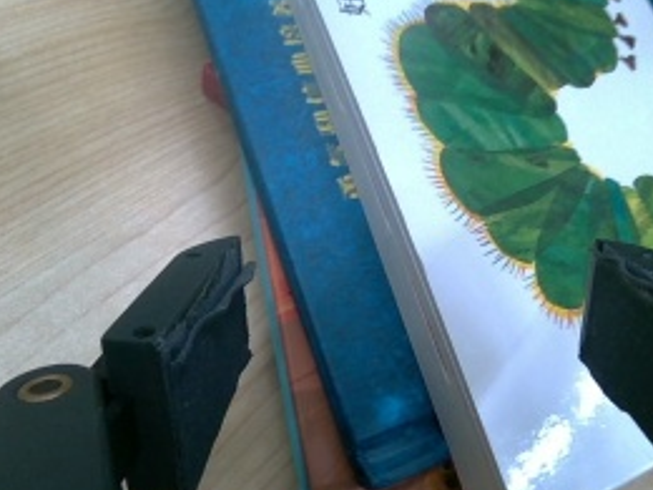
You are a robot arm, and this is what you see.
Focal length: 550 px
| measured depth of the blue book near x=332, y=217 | 13.1 cm |
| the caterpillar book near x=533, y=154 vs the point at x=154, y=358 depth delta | 6.5 cm |
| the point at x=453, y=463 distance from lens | 12.0 cm |
